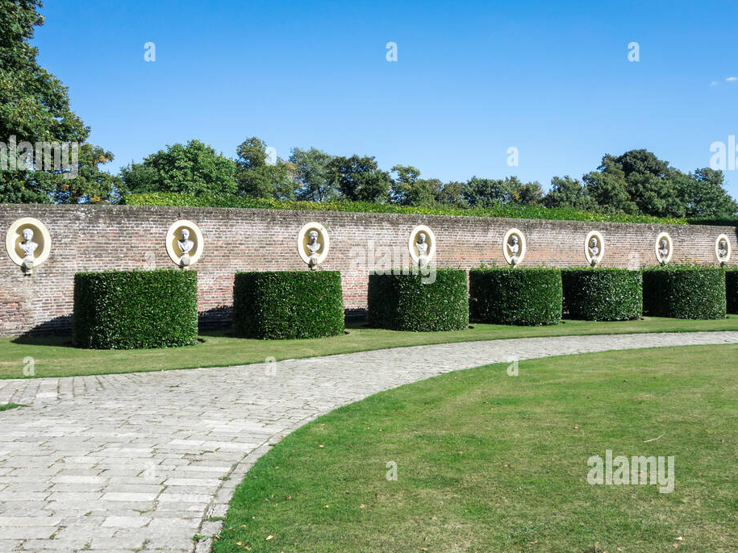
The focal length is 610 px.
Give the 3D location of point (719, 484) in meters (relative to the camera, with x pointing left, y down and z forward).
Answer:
(-2.73, 1.62, 4.55)

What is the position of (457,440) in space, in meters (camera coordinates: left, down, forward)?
(-0.91, 1.68, 6.11)

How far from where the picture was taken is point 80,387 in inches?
379

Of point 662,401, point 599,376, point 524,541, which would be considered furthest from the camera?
point 599,376

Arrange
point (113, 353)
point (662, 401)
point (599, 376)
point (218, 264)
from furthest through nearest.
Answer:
point (218, 264) → point (113, 353) → point (599, 376) → point (662, 401)

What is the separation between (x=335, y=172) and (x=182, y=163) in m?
26.9

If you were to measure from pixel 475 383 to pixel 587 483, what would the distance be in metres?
4.76

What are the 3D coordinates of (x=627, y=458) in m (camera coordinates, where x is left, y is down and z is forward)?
(-2.26, 1.59, 5.15)

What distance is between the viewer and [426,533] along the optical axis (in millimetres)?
3831

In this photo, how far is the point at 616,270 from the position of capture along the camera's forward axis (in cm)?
2074

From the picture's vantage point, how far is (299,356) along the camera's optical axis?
12.9m

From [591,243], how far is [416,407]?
73.7 feet

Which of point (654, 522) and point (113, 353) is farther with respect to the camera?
point (113, 353)

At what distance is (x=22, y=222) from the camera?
17648 mm

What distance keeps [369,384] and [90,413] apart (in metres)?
3.96

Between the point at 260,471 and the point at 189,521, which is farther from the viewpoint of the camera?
the point at 260,471

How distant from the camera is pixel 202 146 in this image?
5982 centimetres

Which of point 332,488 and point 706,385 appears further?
point 706,385

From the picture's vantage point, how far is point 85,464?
5489mm

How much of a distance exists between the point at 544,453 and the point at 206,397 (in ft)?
16.6

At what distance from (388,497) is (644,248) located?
28.4 metres

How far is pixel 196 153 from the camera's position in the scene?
58.4 m

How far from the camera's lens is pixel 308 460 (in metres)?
5.53
